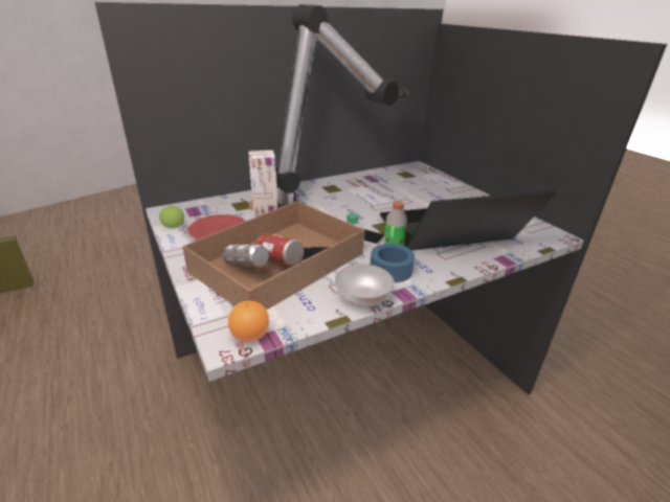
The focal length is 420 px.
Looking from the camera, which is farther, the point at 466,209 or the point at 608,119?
the point at 608,119

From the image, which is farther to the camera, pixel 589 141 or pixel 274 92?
pixel 274 92

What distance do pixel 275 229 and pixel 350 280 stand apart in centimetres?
33.3

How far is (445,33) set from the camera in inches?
60.64

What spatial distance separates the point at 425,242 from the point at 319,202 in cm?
43.8

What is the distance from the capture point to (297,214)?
50.40 inches

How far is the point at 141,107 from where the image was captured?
1220mm

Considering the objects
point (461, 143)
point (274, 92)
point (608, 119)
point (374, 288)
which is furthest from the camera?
point (461, 143)

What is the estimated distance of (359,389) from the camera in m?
1.592

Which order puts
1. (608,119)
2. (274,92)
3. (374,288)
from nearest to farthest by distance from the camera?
(374,288)
(608,119)
(274,92)

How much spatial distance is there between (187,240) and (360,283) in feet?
1.712

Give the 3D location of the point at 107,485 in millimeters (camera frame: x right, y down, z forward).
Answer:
(-679, 700, 1257)

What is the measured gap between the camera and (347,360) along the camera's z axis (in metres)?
1.719

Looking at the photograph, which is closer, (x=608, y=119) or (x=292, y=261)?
(x=292, y=261)

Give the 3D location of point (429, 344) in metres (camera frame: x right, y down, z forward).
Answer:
(0.406, 0.402, 1.810)

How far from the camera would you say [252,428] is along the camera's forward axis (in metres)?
1.437

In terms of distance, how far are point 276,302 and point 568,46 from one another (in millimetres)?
1054

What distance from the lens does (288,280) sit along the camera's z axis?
0.955m

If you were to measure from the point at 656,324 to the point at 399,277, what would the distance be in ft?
5.429

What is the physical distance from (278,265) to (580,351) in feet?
4.719

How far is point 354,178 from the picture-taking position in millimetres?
1639

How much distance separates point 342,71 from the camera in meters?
1.469

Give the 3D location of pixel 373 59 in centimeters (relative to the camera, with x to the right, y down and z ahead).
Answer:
(13.6, -68.4, 150.3)
